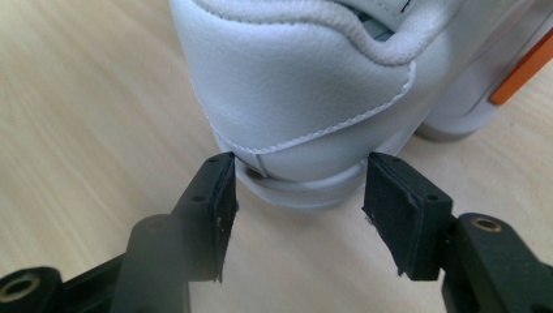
the orange strip at (521, 69) depth from viewpoint: 13.6 cm
the spot at (454, 118) depth: 15.5 cm
the spot at (347, 222) depth (from camera): 15.5 cm
nearer to lens (the spot at (16, 174) / the spot at (211, 120)): The spot at (211, 120)
the spot at (346, 238) depth: 15.3 cm
the spot at (281, 227) depth from viewpoint: 15.9 cm
the orange strip at (521, 69)–the spot at (454, 118) distance: 3.5 cm
